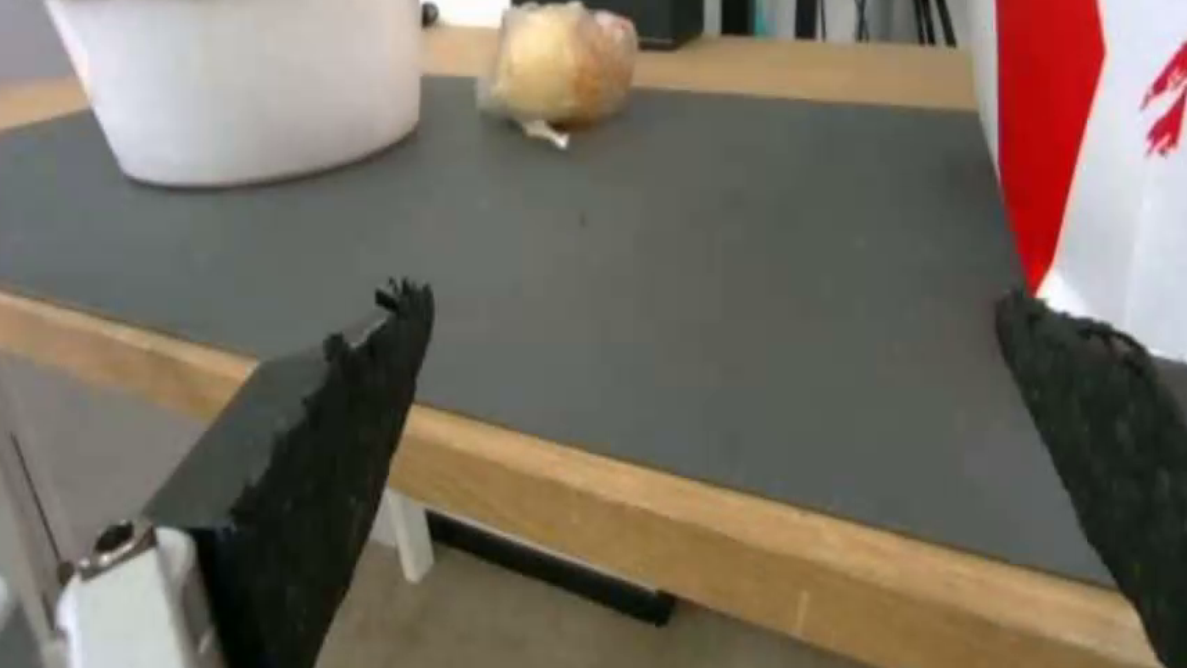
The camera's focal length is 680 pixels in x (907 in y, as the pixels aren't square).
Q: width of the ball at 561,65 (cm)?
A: 9.7
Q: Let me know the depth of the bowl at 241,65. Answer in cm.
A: 37.6
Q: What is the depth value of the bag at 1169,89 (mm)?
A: 172
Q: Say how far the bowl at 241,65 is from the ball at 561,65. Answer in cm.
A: 19.1
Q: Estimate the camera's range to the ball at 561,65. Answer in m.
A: 0.467
